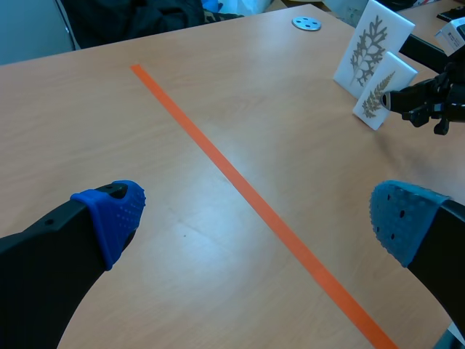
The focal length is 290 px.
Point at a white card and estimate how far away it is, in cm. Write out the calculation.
Pixel: (394, 74)
Endpoints: (362, 120), (403, 61)
Size in pixels = sqrt((403 - 362)**2 + (120 - 61)**2) = 72 px
Real size ~ 10.9 cm
Distance from the camera = focal length * real size / size in pixels = 290 * 10.9 / 72 = 43.9 cm
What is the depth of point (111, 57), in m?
0.518
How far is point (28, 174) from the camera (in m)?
0.350
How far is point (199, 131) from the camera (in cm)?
42.9
